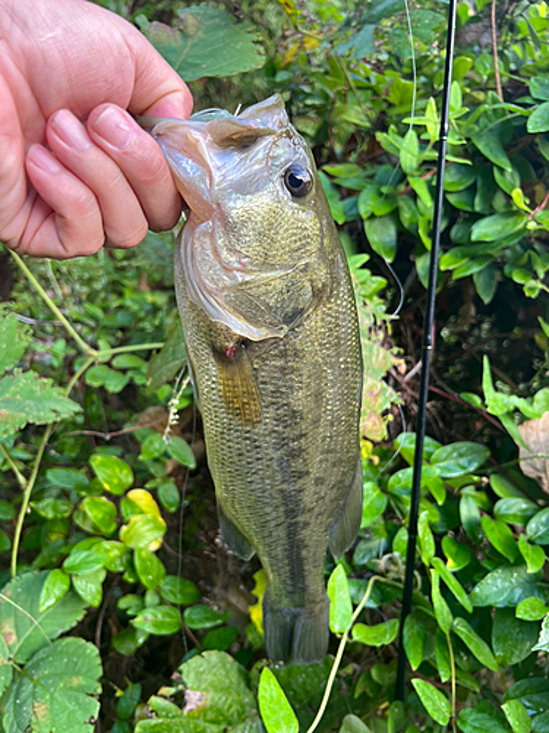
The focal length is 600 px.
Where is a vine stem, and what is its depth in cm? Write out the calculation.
Pixel: (35, 471)
Edges: (12, 576), (88, 356)
Apparent size = √((88 - 12)² + (576 - 356)²) = 233 px
Real size ≈ 15.0 cm
Depth = focal length × real size / apparent size = 600 × 15.0 / 233 = 38.6 cm
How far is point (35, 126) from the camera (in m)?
0.246
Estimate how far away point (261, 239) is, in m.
0.260
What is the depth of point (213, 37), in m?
0.386
